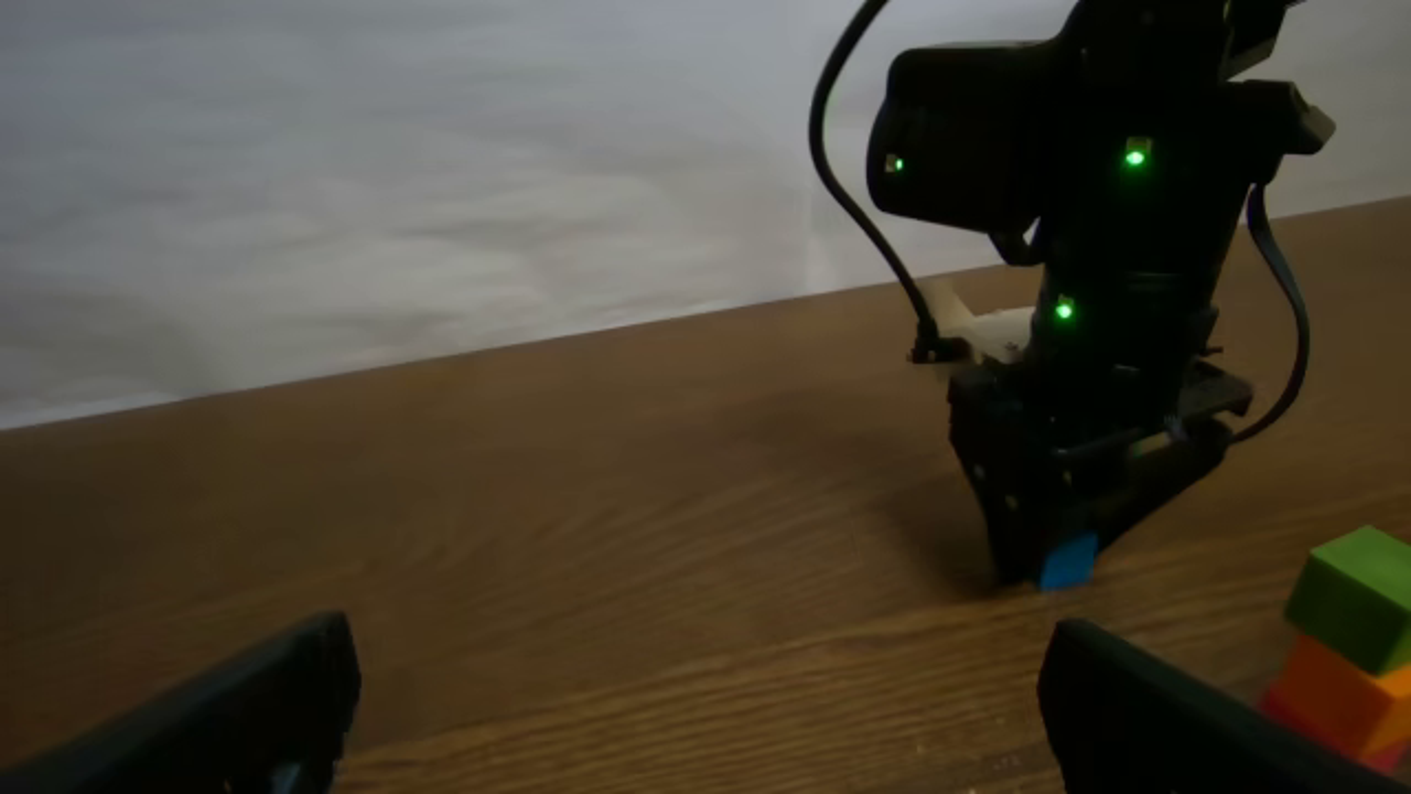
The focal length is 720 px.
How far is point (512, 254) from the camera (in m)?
0.603
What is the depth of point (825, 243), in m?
0.661
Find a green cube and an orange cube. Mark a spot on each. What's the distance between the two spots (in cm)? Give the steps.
Green cube: at (1350, 603), depth ≈ 21.4 cm
Orange cube: at (1350, 704), depth ≈ 22.5 cm
Difference across the image ≈ 3.6 cm
Depth difference = 22.5 − 21.4 = 1.1 cm
Total distance = √(difference across the image² + depth difference²) = √(3.6² + 1.1²) = 3.8 cm
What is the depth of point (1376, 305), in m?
0.561
